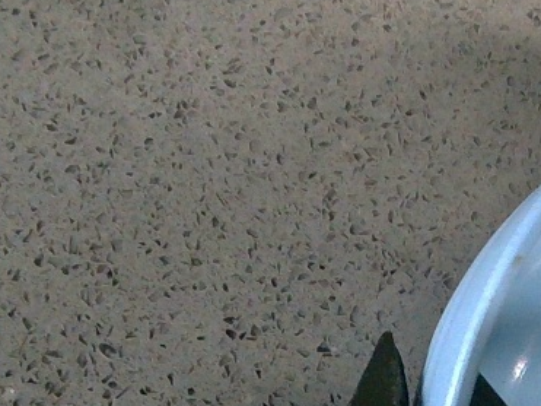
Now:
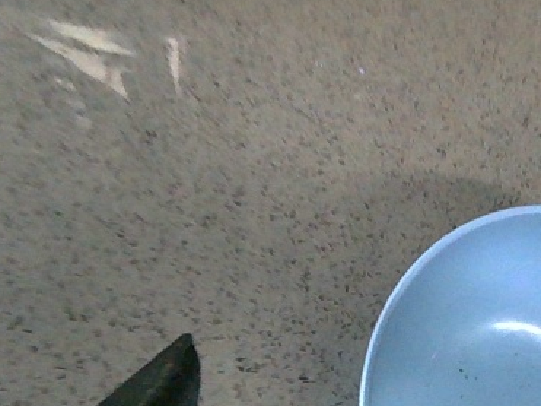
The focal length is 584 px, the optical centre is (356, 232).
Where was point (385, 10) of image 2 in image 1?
out of view
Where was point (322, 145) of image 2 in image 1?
[359, 1]
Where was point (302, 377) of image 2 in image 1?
[322, 350]
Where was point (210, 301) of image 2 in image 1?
[186, 232]
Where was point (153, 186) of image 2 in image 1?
[102, 54]
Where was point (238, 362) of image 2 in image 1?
[226, 326]
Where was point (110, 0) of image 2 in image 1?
out of view
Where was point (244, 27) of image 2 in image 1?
out of view
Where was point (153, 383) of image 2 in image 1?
on the gripper
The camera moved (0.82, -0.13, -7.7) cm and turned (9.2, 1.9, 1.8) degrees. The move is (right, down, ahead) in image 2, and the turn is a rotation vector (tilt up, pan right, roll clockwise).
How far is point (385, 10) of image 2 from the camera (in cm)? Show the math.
Same point in image 1: out of view, so can't triangulate
Depth ≈ 29.2 cm
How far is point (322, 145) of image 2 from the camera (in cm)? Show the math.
Same point in image 1: (359, 1)
Lens distortion: small
Corrected for the turn = (359, 1) rotated by (-9.2, -1.9, -1.8) degrees = (334, 104)
Disparity in y = 104 - 145 = -41 px
Pixels from centre = 104 - 232 = -128 px
Depth = (focal length · move down - pixels from centre · move ahead) / disparity = (584 · (-0.13) - (-128) · (-7.7)) / (-41) = (-75.92 - 985.6) / (-41) = -1061.52 / (-41) = 25.9 cm
